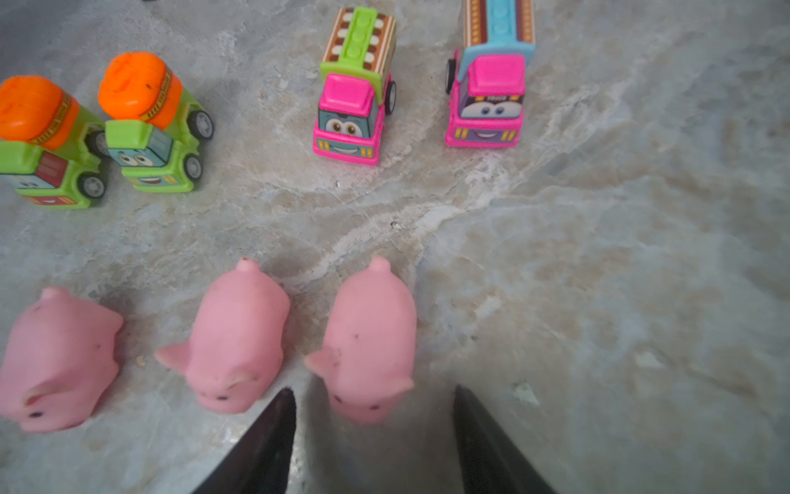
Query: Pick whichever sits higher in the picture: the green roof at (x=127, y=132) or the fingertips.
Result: the green roof at (x=127, y=132)
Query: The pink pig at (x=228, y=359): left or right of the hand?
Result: left
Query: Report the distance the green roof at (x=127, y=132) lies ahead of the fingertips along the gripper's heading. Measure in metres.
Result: 0.060
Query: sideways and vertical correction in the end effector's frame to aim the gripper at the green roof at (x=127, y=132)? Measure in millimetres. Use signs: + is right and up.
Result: [-99, 76]
